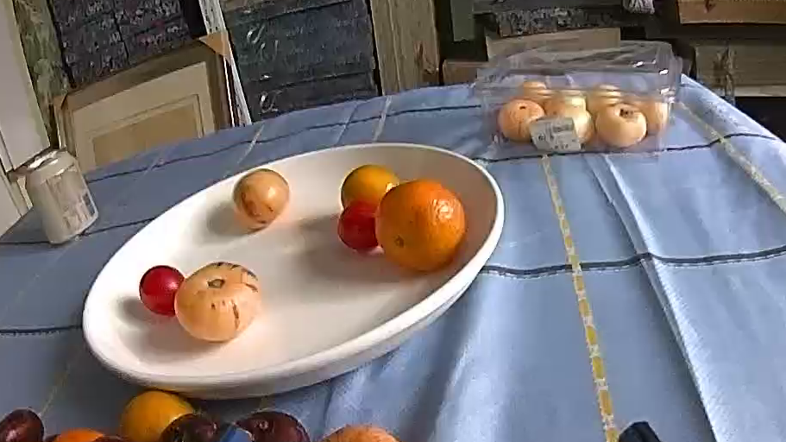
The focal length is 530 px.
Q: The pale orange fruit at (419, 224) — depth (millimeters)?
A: Depth: 267 millimeters.
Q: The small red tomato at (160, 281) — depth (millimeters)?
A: Depth: 283 millimeters.
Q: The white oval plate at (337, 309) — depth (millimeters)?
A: Depth: 278 millimeters.
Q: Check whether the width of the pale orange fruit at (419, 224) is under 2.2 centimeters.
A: No
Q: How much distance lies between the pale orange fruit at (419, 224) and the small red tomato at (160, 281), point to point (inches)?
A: Just about 6.2 inches.
